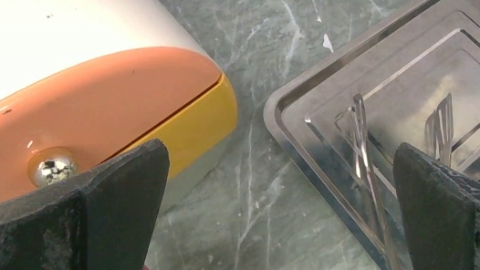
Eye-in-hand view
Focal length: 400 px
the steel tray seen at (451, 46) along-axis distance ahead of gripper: 29.0 centimetres
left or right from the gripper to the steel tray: right
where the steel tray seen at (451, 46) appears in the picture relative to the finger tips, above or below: above
